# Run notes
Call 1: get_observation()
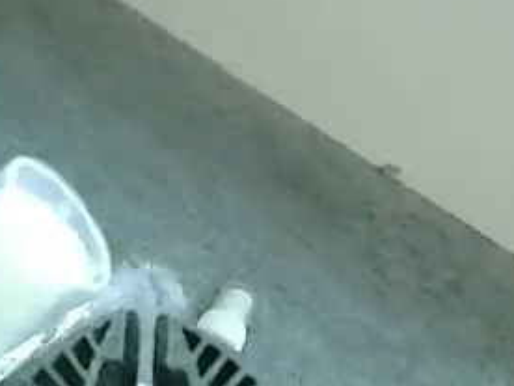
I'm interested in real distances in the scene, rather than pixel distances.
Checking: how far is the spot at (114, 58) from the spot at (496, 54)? 21.4 centimetres.
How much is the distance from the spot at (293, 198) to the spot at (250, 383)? 35.4 centimetres.
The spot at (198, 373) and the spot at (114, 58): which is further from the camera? The spot at (114, 58).
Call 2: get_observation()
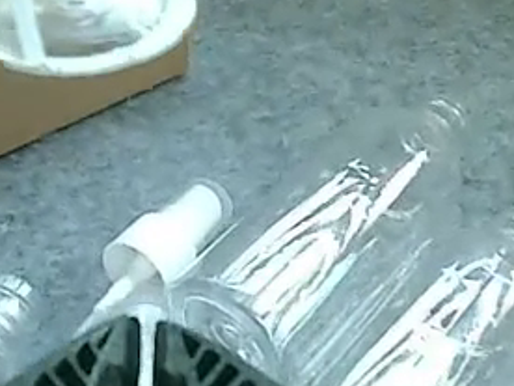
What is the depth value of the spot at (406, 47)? 33.2 centimetres.
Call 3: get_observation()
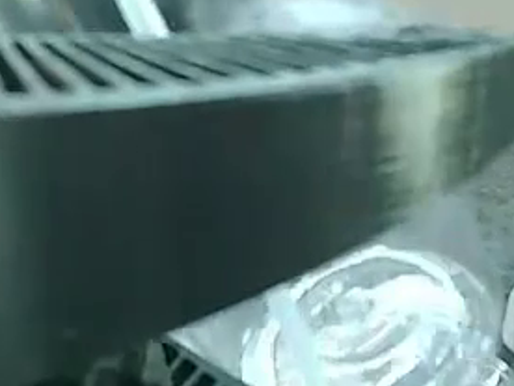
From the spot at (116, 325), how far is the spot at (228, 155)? 1.5 centimetres.
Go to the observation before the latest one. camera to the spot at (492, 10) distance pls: 34.8 centimetres.
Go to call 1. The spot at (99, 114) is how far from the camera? 44.1 centimetres.
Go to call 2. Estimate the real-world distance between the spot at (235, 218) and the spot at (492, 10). 15.4 centimetres.
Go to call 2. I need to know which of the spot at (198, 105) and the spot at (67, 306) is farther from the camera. The spot at (198, 105).
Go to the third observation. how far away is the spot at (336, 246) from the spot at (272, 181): 0.8 centimetres.
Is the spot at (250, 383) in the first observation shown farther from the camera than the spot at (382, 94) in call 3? Yes.
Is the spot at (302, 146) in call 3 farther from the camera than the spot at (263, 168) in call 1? No.
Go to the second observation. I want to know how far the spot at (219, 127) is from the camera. 30.0 centimetres.
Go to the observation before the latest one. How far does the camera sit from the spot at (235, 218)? 26.9 centimetres.
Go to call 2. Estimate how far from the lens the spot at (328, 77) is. 31.9 centimetres.
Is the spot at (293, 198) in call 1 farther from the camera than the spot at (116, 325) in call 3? Yes.
